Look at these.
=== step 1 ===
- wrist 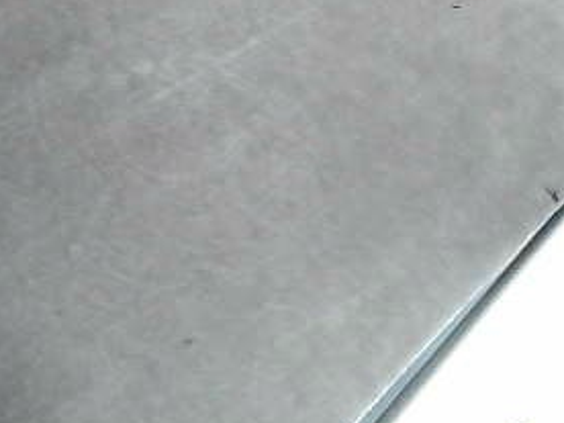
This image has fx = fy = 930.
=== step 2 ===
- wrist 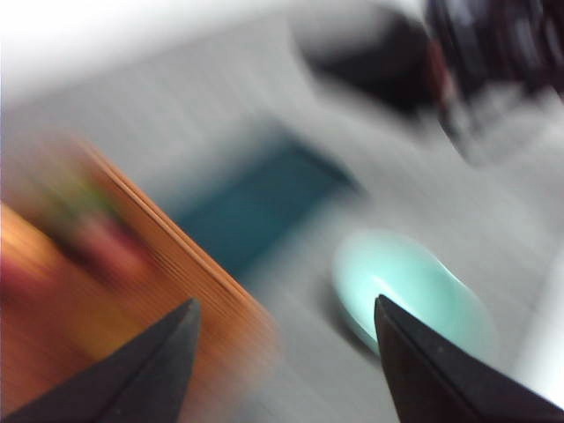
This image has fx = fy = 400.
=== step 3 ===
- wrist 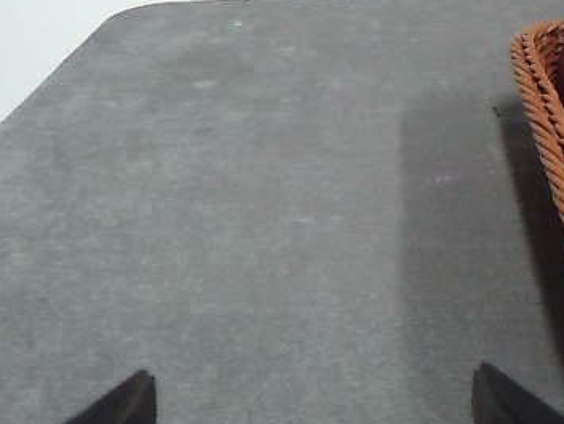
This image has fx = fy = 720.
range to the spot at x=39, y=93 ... 57.1 cm
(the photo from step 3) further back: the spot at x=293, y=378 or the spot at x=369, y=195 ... the spot at x=369, y=195
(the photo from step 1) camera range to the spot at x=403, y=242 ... 39.0 cm
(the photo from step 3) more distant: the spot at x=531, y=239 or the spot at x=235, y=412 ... the spot at x=531, y=239
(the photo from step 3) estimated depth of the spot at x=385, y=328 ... 30.3 cm
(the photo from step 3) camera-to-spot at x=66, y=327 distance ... 32.5 cm
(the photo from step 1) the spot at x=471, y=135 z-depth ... 43.6 cm
